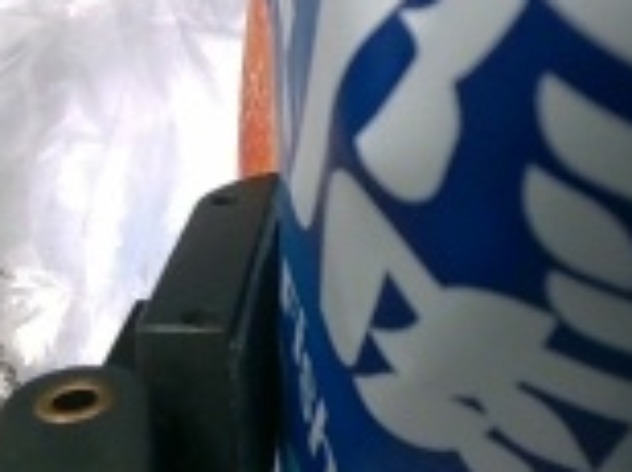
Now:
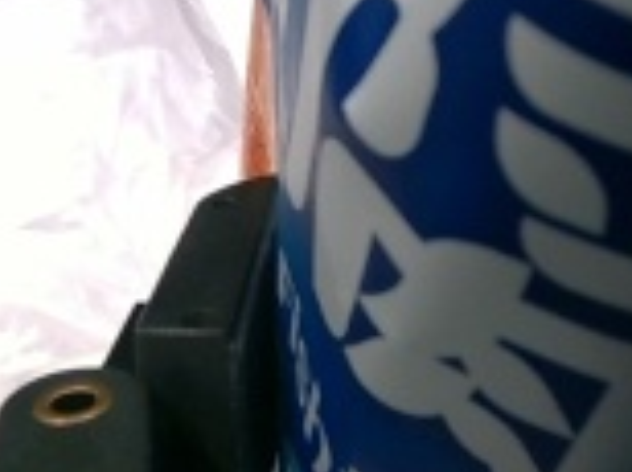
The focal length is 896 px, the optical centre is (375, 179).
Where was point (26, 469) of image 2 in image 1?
on the gripper
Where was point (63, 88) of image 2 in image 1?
hidden
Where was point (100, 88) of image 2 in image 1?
hidden
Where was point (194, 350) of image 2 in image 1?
on the gripper
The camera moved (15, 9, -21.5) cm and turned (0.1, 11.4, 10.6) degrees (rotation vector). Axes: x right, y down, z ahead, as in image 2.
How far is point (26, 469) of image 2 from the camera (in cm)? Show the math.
Same point in image 1: it moves with the camera, so can't triangulate
Estimated depth ≈ 6.3 cm
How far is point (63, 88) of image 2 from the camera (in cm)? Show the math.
Same point in image 1: hidden, so can't triangulate
Estimated depth ≈ 41.6 cm
